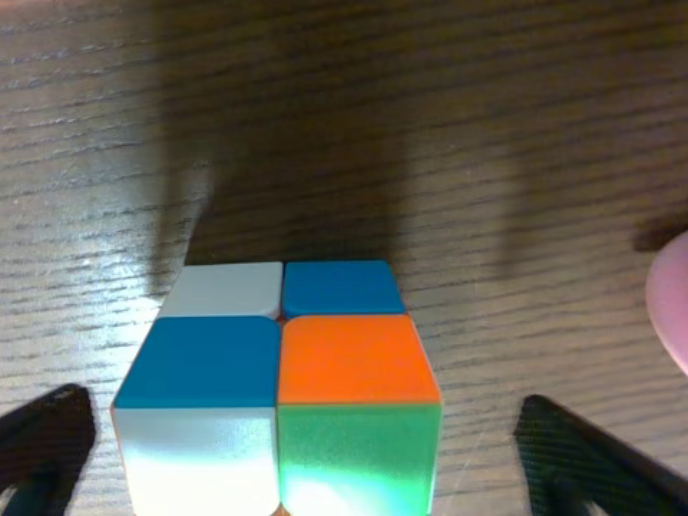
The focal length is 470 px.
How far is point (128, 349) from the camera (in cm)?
12.4
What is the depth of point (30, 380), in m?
0.13
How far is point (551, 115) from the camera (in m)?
0.10
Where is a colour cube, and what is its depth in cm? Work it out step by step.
Pixel: (268, 416)
Endpoints: (121, 388), (437, 388)
Size in the image = 437 - 121 = 316 px
Actual size ≈ 4.8 cm
Distance = focal length × actual size / size in the image = 470 × 4.8 / 316 = 7.1 cm
